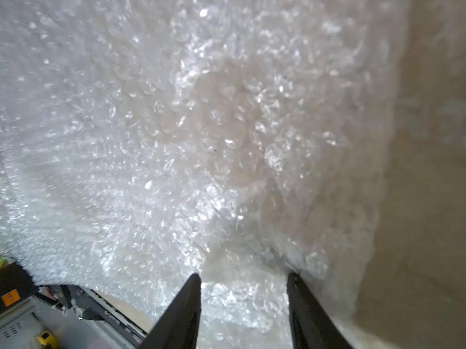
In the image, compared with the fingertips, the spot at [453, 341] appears lower.
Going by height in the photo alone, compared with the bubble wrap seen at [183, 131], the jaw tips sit lower.
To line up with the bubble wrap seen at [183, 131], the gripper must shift left.
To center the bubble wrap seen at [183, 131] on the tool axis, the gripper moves 1.1 inches left and 2.5 inches up.
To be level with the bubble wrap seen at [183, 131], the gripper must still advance 0.9 inches.
